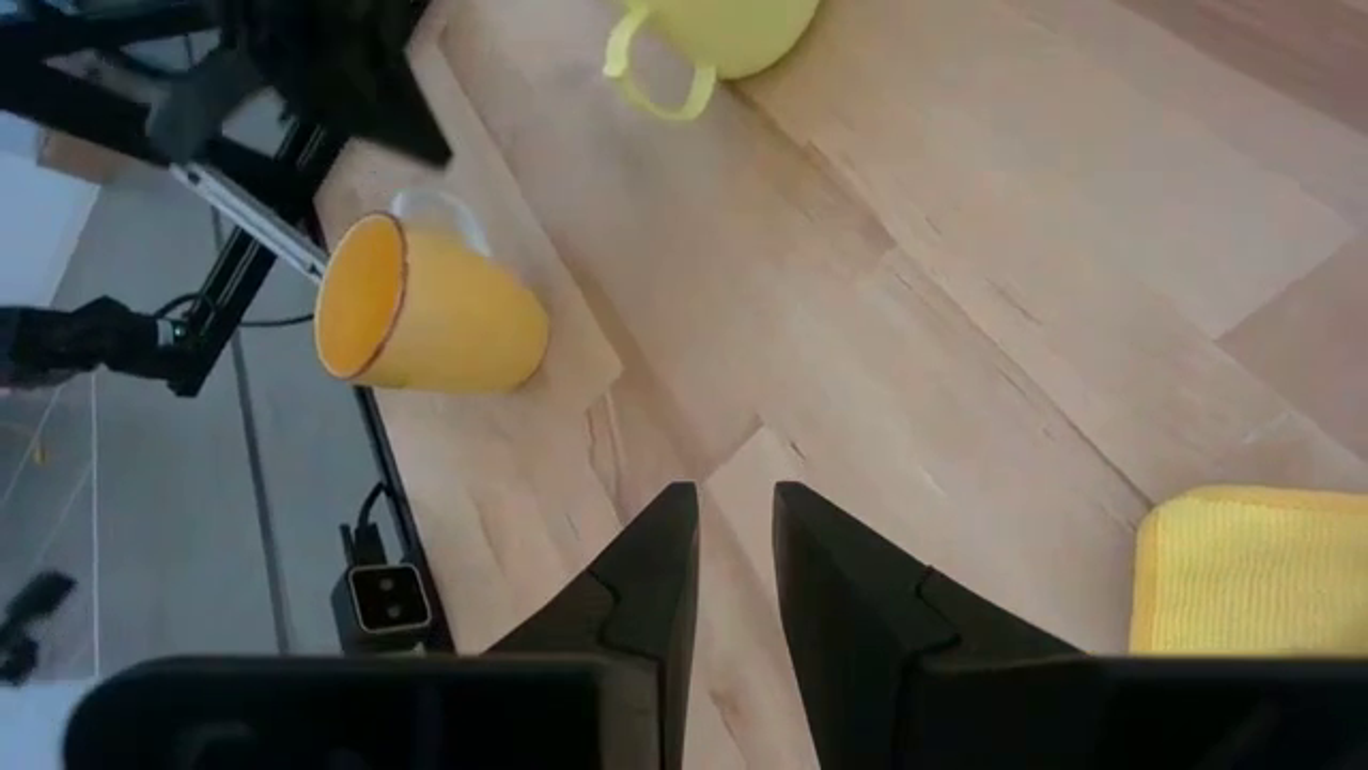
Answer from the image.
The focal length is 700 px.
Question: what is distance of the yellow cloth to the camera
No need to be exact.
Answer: approx. 20 cm

